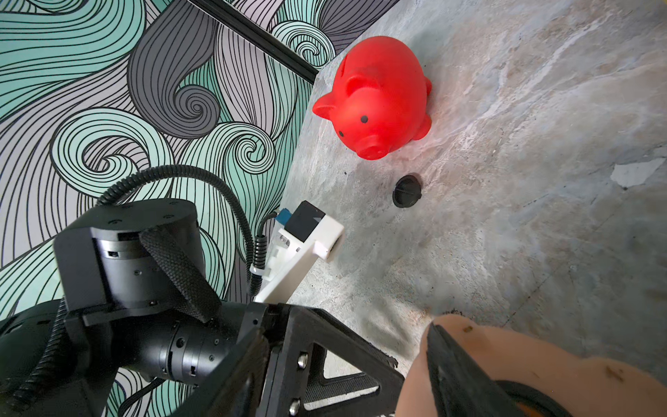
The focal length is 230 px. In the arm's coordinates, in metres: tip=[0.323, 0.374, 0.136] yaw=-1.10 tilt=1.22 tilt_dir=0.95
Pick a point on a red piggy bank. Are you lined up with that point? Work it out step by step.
Red piggy bank: pixel (379, 97)
Going straight down, the gripper lands at: (486, 345)
Gap right in the image ≈ -0.007 m
Gap up in the image ≈ 0.190 m
Image right, in the arm's axes = (cos(yaw), sin(yaw)) = (cos(-1.10), sin(-1.10)) = (0.454, -0.891)
Image up, in the arm's axes = (-sin(yaw), cos(yaw)) = (0.891, 0.454)
Move = gap right × image right + gap up × image up = -0.007 × (0.454, -0.891) + 0.190 × (0.891, 0.454) = (0.166, 0.092) m
Goal = tip + move = (0.323, 0.374) + (0.166, 0.092) = (0.489, 0.466) m
Distance to move = √(0.166² + 0.092²) = 0.190 m
Lined up (within 0.02 m)? 0.190 ≥ 0.02, so no
